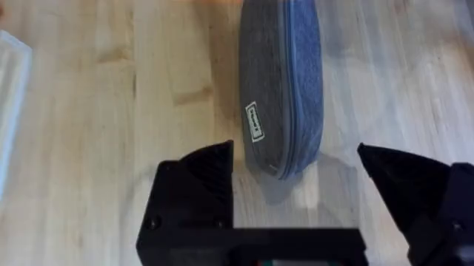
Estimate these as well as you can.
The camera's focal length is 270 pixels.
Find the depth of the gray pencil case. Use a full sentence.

Seen from the camera, the gray pencil case lies at a depth of 8.6 inches.

